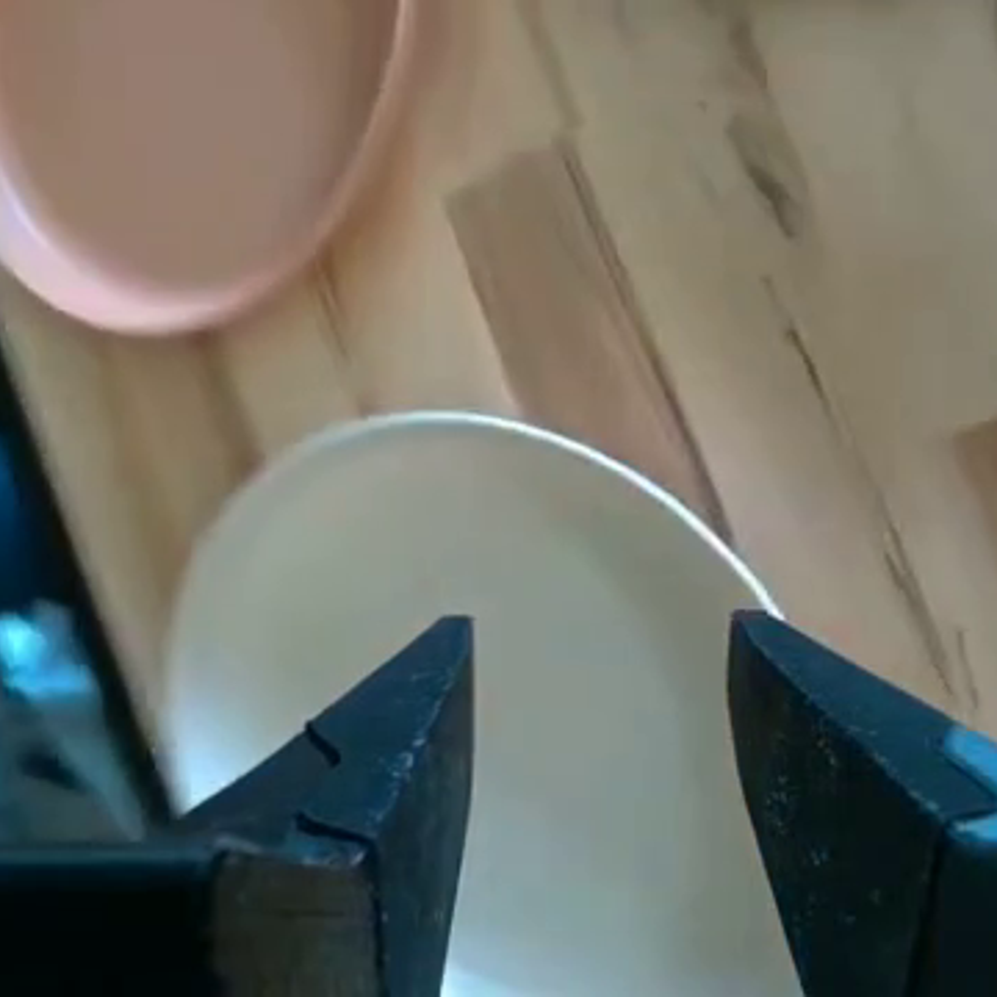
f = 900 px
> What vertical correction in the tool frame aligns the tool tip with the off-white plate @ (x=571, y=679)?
8.1 centimetres down.
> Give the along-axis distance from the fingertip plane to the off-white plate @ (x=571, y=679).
Approximately 12.5 centimetres.
